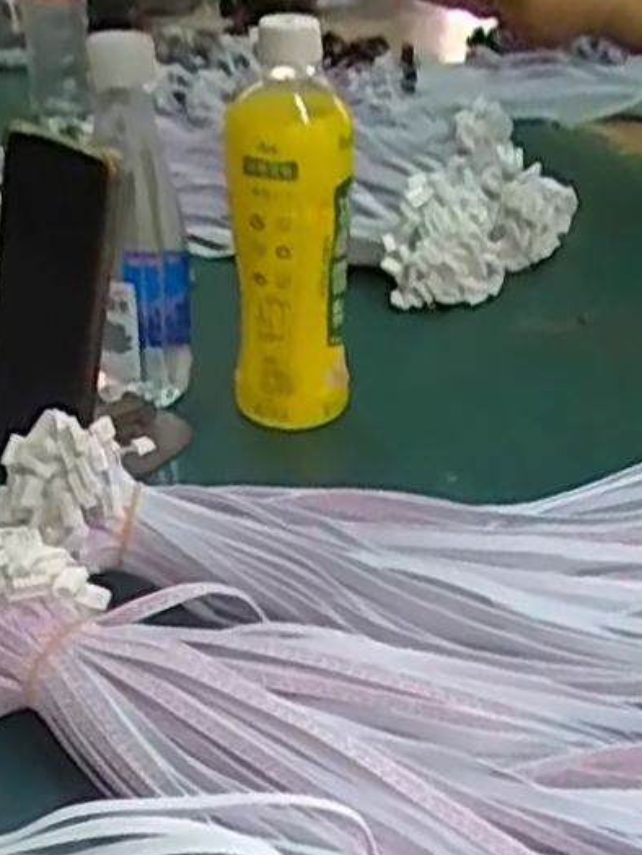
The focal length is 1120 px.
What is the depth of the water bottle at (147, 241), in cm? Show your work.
Endpoints: (131, 28), (150, 400)
Actual span ≈ 20.7 cm
Span in pixels = √((150 - 131)² + (400 - 28)²) = 372 px
Depth = focal length · actual span / span in pixels = 1120 · 20.7 / 372 = 62.3 cm
